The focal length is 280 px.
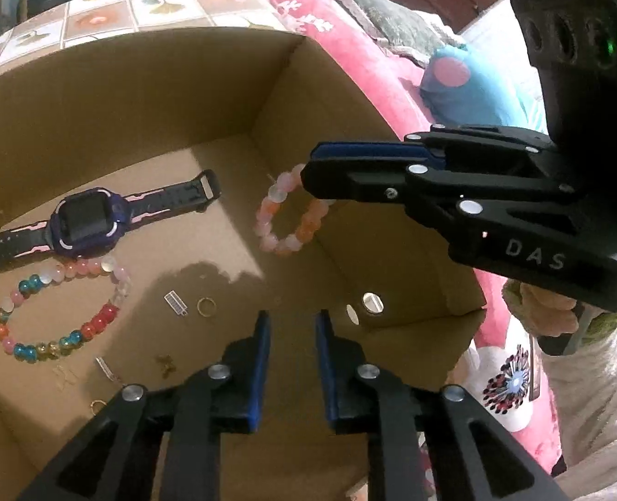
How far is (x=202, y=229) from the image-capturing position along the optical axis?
0.19 metres

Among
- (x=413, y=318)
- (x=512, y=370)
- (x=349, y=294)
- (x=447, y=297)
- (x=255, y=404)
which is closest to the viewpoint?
(x=255, y=404)

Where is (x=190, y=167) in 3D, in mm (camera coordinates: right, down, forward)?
(-89, -63, 194)

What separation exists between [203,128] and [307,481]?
231mm

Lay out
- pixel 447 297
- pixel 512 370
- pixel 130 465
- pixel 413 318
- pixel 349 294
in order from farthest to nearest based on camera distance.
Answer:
pixel 512 370
pixel 349 294
pixel 413 318
pixel 447 297
pixel 130 465

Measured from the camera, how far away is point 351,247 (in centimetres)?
21.3

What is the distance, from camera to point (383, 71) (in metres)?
0.36

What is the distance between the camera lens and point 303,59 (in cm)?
16.0

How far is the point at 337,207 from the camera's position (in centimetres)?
20.5

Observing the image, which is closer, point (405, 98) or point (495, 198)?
point (495, 198)

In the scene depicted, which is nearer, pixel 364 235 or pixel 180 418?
pixel 180 418

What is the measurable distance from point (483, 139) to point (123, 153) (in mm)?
214

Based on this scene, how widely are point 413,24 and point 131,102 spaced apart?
2.418 feet

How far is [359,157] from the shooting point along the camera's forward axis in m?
0.11

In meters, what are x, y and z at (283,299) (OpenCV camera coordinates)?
(-0.018, 0.036, 0.203)

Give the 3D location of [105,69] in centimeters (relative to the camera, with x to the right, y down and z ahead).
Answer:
(-9.6, -8.8, 8.8)

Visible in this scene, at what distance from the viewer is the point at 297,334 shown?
200 mm

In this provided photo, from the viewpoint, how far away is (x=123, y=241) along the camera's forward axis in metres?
0.15

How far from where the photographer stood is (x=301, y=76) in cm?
16.9

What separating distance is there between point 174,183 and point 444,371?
0.21 m

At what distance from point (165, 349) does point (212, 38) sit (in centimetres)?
18.3

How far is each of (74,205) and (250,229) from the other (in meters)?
0.13

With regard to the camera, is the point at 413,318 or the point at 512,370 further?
the point at 512,370
